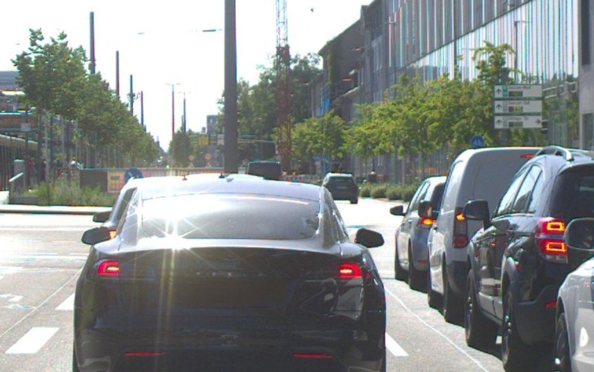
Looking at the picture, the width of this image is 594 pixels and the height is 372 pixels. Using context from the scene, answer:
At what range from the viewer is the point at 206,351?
47.3 feet

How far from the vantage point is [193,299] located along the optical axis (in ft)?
47.4

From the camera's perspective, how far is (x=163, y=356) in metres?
14.4

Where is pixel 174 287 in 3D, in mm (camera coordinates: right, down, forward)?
(-737, 607, 14393)

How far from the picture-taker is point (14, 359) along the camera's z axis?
18.5m

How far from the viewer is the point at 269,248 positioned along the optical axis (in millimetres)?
14436

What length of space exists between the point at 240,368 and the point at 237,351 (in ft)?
0.47

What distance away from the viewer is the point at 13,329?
851 inches

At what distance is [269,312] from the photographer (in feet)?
47.2

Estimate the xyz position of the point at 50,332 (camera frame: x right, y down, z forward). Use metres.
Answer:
(-2.24, 1.32, 21.59)

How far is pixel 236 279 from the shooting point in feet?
46.7

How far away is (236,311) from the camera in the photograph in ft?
46.8

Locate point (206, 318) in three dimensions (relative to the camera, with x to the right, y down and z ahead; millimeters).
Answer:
(-545, 795, 14345)
